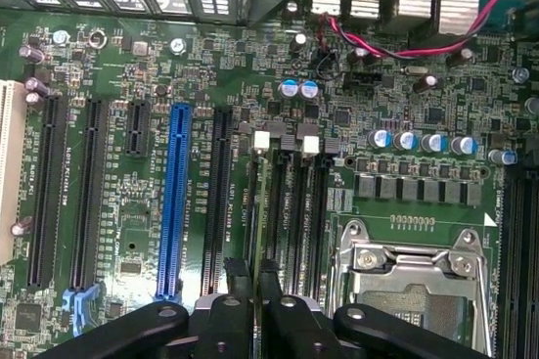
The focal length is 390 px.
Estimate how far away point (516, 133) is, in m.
0.189
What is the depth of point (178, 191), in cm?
18.2
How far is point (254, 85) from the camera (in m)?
0.191
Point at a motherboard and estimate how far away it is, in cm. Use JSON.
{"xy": [244, 76], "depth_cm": 19.1}
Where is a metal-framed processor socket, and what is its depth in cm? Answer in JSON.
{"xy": [415, 276], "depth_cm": 17.9}
